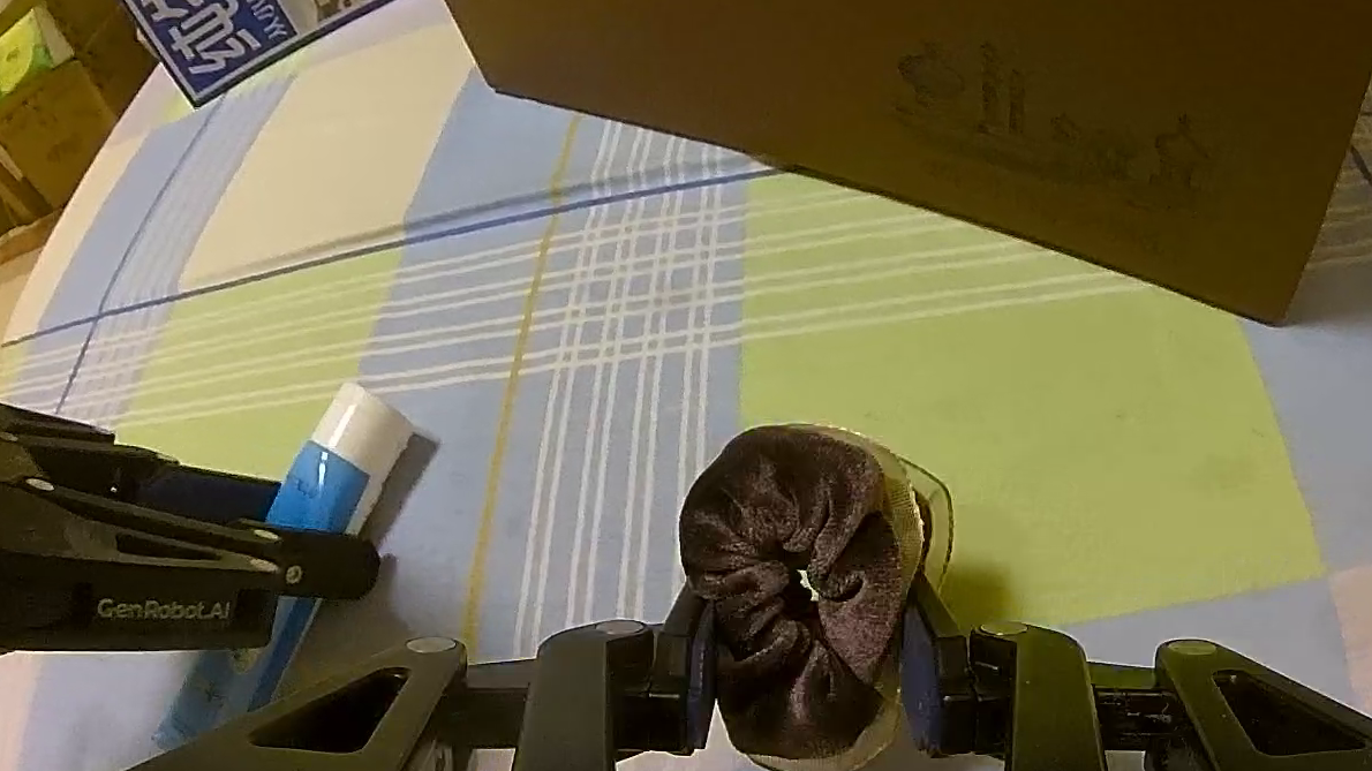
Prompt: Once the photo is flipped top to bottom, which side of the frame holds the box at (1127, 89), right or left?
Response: right

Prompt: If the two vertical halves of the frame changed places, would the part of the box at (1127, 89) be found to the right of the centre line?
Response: no

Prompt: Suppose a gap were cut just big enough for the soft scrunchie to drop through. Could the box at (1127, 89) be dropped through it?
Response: no

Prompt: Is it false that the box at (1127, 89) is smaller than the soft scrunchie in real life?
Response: yes

